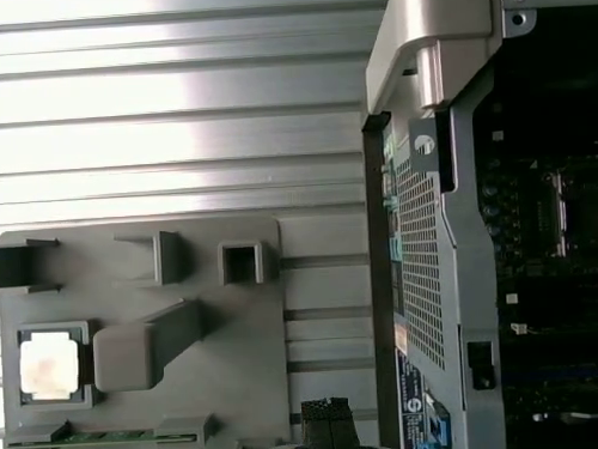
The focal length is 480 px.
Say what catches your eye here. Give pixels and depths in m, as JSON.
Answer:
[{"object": "blue-and-white label", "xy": [418, 414], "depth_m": 0.343}]

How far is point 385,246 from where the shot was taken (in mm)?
348

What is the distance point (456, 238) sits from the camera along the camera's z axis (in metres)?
0.199

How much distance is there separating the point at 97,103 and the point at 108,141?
32 millimetres

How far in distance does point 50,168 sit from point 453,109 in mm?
310

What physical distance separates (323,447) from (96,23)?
0.375 metres

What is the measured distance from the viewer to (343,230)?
367mm

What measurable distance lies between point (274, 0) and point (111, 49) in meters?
0.135

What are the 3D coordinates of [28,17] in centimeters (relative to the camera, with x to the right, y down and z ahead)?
(-21.7, -16.6, 38.0)

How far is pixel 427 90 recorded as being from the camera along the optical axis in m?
0.210

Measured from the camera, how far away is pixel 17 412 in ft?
1.167

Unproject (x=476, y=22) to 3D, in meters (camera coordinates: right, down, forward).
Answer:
(0.075, -0.085, 0.200)

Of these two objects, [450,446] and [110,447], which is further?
[110,447]

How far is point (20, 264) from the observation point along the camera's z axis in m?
0.359

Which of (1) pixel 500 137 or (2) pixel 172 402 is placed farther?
(2) pixel 172 402

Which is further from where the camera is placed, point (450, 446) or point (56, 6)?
point (56, 6)

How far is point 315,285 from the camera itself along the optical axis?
1.197ft

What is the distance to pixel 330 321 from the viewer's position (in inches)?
14.30
